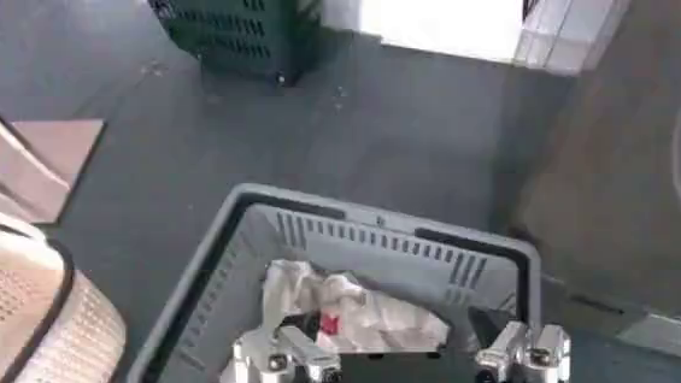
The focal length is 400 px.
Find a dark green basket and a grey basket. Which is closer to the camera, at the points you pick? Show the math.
Dark green basket: pixel (253, 37), depth ≈ 87.8 cm
Grey basket: pixel (441, 265), depth ≈ 56.8 cm
Compare the depths: 56.8 < 87.8
Closer: grey basket
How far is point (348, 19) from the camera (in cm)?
112.3
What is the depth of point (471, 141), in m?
0.909
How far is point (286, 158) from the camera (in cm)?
86.7
